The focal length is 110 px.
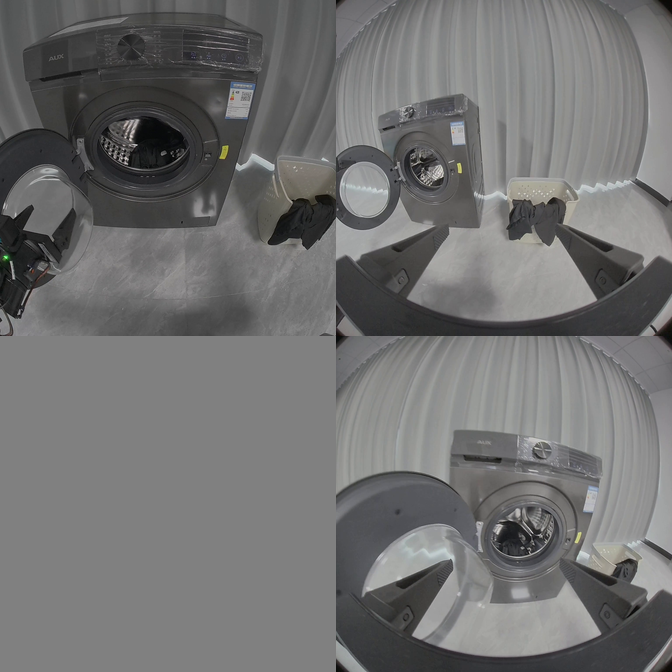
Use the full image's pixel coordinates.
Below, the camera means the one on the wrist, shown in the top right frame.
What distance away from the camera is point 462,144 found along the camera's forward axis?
522 mm

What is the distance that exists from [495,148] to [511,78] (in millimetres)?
600

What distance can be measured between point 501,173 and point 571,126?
2.552 ft

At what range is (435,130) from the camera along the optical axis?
0.484 meters

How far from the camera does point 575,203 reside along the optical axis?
504mm

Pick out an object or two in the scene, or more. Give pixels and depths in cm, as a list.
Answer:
- basket [543,187]: 74.7 cm

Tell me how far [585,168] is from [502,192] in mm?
911

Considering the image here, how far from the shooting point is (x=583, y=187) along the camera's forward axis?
1188 mm

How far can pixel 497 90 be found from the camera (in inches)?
31.27

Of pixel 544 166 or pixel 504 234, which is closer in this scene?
pixel 504 234

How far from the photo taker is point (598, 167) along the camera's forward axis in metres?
1.052

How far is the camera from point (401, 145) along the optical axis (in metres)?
0.505

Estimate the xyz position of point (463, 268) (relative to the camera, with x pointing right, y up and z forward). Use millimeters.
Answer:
(-218, -560, 478)

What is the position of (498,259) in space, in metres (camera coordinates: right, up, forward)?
(-0.024, -0.531, 0.548)

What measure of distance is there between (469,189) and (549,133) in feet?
2.586

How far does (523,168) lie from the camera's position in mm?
1061

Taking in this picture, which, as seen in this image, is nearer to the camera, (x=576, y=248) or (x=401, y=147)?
(x=576, y=248)

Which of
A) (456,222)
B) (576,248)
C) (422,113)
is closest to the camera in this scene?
(576,248)
